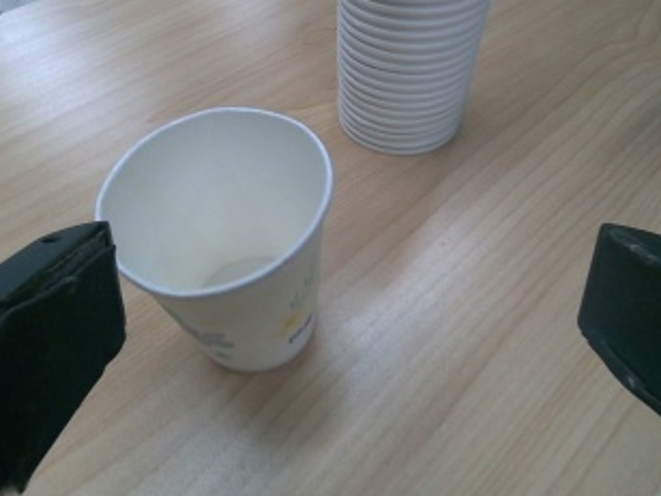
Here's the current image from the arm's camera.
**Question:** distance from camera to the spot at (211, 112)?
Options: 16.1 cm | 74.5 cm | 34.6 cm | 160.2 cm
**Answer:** 16.1 cm

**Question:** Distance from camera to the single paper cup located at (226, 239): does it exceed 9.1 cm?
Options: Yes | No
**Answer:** Yes

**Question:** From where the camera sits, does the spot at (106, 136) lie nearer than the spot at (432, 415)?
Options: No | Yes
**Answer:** No

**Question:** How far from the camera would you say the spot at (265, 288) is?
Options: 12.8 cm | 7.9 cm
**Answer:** 12.8 cm

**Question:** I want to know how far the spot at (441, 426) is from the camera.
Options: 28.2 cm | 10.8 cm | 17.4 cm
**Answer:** 17.4 cm

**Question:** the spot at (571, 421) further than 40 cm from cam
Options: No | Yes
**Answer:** No

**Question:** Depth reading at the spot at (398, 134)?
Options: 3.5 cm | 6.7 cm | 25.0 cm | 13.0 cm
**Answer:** 25.0 cm

